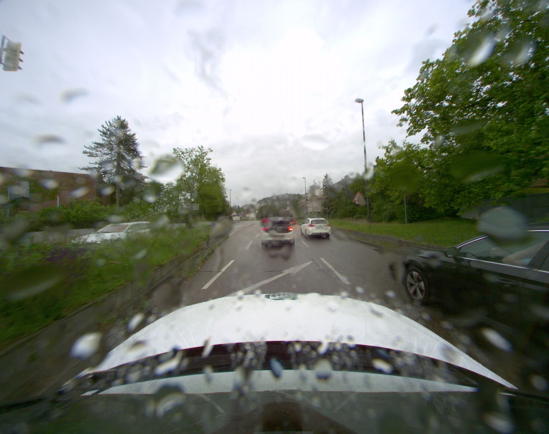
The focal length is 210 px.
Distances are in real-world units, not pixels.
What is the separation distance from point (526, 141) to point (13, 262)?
44.4ft

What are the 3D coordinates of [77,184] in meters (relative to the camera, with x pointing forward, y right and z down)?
(31.54, -30.86, -4.68)

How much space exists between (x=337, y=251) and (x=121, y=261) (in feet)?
24.6

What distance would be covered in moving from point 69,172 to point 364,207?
161 ft

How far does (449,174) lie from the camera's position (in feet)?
33.4

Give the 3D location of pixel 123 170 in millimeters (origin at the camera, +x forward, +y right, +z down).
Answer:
(33016, -24902, -7183)

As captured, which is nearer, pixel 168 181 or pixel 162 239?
pixel 162 239

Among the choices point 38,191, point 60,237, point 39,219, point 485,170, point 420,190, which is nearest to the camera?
point 39,219

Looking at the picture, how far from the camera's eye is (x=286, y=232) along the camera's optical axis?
10.4 metres

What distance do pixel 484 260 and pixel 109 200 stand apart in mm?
53802

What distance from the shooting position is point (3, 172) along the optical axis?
91.4ft

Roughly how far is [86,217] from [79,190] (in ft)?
69.8

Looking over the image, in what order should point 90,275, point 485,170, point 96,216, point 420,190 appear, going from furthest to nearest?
point 96,216 > point 420,190 > point 485,170 > point 90,275

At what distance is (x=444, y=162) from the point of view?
960 centimetres

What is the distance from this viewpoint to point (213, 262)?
697 centimetres

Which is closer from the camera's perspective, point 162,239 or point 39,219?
point 39,219

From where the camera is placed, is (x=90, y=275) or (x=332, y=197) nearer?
(x=90, y=275)

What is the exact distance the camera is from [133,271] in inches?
147

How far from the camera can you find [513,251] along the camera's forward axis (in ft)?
8.10

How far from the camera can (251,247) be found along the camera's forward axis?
10612 mm

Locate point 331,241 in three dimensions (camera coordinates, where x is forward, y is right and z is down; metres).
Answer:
(12.40, 3.22, 1.54)

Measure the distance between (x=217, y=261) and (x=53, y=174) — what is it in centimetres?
3941

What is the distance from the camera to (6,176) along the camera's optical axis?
27964 millimetres
